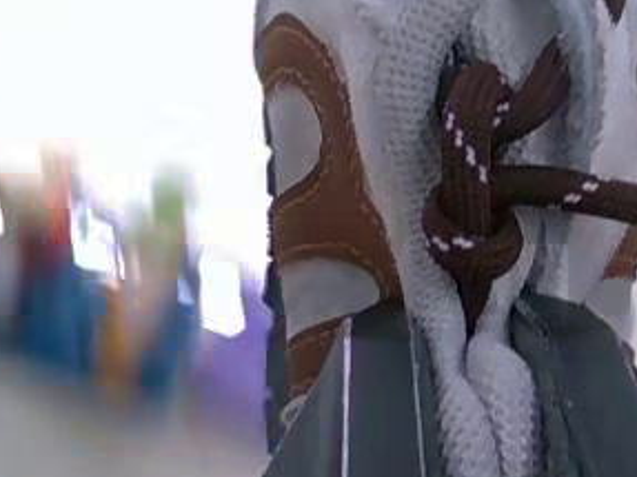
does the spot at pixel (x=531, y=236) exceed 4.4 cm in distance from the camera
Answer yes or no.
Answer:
yes
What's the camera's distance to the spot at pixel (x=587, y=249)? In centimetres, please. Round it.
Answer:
The depth is 9 cm.
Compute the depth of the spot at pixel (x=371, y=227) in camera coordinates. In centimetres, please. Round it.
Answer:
About 9 cm.
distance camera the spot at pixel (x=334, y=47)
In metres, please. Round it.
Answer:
Looks like 0.09 m.
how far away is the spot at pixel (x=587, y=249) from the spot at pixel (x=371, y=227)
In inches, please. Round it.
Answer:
Approximately 1 in.
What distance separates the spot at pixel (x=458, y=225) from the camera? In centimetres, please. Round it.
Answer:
Roughly 8 cm.
